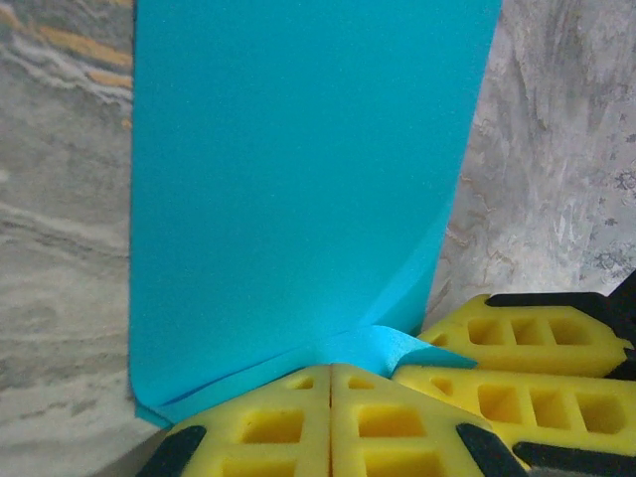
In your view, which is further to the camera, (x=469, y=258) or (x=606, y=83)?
(x=606, y=83)

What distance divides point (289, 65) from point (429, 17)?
0.166ft

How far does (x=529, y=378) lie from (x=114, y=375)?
100mm

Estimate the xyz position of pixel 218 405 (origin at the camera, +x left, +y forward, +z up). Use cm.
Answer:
(1.9, 7.0, -3.0)

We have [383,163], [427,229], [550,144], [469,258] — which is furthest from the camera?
[550,144]

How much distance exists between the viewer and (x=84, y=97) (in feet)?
0.150

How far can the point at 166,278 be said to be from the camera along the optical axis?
59 mm

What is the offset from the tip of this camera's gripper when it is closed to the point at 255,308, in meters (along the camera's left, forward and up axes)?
(0.014, -0.019, 0.022)

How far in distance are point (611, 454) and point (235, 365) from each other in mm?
86

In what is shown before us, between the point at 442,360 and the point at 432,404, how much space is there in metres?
0.047

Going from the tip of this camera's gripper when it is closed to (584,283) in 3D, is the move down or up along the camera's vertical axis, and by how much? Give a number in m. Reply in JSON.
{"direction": "down", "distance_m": 0.031}

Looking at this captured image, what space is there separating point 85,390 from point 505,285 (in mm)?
214

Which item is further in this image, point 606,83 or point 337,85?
point 606,83

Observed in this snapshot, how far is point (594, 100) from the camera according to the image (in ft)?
1.010

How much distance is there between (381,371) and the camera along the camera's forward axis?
11.0 centimetres

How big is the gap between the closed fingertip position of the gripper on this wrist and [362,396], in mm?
22

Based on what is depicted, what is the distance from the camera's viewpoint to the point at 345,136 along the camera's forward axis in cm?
8.2

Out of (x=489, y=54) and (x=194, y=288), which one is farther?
(x=489, y=54)

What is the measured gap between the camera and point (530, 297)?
0.421 ft

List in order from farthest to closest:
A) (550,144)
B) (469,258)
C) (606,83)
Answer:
(606,83)
(550,144)
(469,258)

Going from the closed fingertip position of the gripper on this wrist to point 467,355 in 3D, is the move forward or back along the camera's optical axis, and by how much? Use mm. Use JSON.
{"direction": "forward", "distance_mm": 20}

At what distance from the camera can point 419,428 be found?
0.215 feet

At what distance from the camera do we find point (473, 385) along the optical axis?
0.342 feet

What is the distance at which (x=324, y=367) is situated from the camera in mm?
87

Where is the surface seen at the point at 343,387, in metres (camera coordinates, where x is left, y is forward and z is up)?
(-0.004, 0.076, -0.029)

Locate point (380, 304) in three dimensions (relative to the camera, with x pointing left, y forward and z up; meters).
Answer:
(-0.016, 0.109, -0.018)
